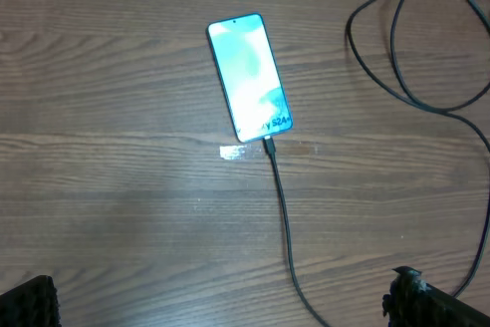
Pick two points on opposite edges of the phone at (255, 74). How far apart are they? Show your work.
Physical size ≈ 7.3 cm
Opposite edges: (223, 84), (276, 69)
Size in pixels = sqrt((276 - 223)^2 + (84 - 69)^2) = 55 px
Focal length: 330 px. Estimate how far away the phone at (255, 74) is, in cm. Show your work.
Distance = focal length * physical size / size in pixels = 330 * 7.3 / 55 = 43.8 cm
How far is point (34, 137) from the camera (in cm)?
38.3
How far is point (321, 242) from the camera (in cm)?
43.0
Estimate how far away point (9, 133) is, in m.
0.379
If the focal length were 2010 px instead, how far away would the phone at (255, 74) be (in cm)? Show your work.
Distance = focal length * physical size / size in pixels = 2010 * 7.3 / 55 = 266.8 cm
